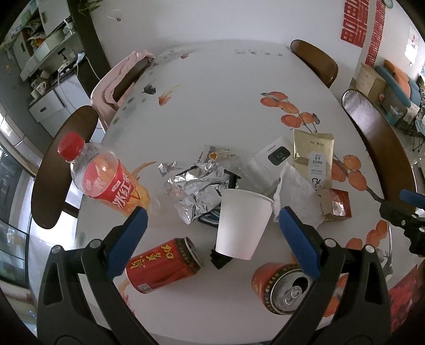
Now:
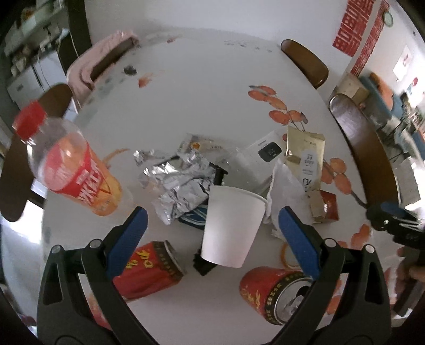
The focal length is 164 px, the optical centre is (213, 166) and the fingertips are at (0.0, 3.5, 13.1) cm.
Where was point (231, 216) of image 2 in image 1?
[239, 215]
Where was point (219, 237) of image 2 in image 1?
[230, 234]
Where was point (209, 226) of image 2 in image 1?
[222, 225]
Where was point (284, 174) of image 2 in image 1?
[292, 175]
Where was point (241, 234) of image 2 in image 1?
[249, 231]
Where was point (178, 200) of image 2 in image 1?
[196, 203]
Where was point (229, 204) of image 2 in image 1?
[237, 205]
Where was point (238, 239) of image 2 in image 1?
[247, 236]
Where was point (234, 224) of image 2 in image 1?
[241, 222]
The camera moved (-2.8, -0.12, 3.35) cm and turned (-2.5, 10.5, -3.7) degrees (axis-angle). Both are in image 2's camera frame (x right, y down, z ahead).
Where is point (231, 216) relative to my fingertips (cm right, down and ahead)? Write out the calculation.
Same point in image 1: (239, 215)
Lens distortion: small
Corrected for the turn = (239, 215) rotated by (2.5, -10.5, 3.7) degrees = (206, 207)
Shift in x = 206 - 231 = -25 px
Pixels from centre = 206 - 213 = -7 px
Depth = (focal length × move right - pixels from centre × move ahead) / shift = (164 × (-2.8) - (-7) × 3.35) / (-25) = (-459.2 - (-23.45)) / (-25) = -435.75 / (-25) = 17.4 cm
Right of the camera ≈ 2.0 cm
Down from the camera ≈ 5.6 cm
Offset = (right, down, depth) - fingertips = (2.0, 5.6, 17.4) - (0.0, 3.5, 13.1) = (2.0, 2.1, 4.3) cm
Between the fingers? no
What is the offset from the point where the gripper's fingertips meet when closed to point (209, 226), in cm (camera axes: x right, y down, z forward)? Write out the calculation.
Same point in image 1: (222, 225)
Lens distortion: small
Corrected for the turn = (222, 225) rotated by (2.5, -10.5, 3.7) degrees = (188, 217)
Shift in x = 188 - 209 = -21 px
Pixels from centre = 188 - 213 = -25 px
Depth = (focal length × move right - pixels from centre × move ahead) / shift = (164 × (-2.8) - (-25) × 3.35) / (-21) = (-459.2 - (-83.75)) / (-21) = -375.45 / (-21) = 17.9 cm
Right of the camera ≈ -0.4 cm
Down from the camera ≈ 6.9 cm
Offset = (right, down, depth) - fingertips = (-0.4, 6.9, 17.9) - (0.0, 3.5, 13.1) = (-0.4, 3.4, 4.8) cm
Between the fingers? no
